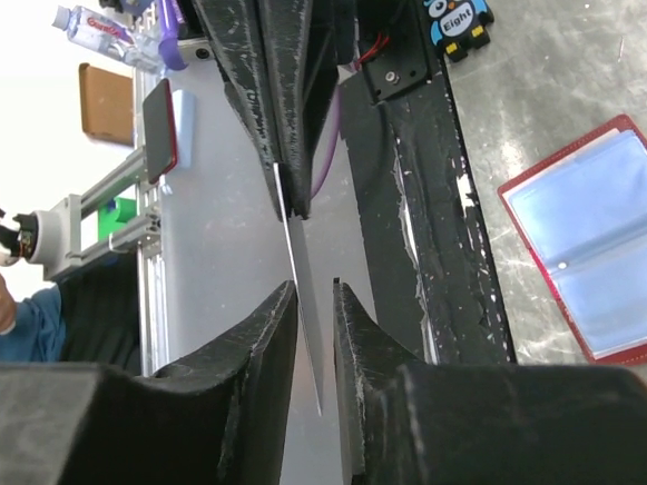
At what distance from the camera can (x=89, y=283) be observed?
94.1cm

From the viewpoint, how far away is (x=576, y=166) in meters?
0.32

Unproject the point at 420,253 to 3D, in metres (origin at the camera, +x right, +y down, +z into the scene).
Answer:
(0.089, 0.010, 0.401)

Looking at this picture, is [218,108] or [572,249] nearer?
[572,249]

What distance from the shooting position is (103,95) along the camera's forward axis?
7.511 feet

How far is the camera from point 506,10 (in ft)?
1.23

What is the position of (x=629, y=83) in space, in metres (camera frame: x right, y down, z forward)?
(0.222, -0.115, 0.309)

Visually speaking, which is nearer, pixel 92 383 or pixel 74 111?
pixel 92 383

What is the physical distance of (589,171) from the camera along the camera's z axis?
317 millimetres

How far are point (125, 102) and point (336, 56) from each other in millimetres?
2527

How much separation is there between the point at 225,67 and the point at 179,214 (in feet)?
1.86

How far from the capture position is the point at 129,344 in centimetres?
86.4

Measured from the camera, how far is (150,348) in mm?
694

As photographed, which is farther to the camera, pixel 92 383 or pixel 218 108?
pixel 218 108

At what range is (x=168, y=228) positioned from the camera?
0.69 metres

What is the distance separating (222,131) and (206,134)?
0.128 feet

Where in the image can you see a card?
[294, 267]

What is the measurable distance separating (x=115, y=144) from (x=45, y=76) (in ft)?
1.42

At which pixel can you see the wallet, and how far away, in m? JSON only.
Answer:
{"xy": [617, 253], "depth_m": 0.299}
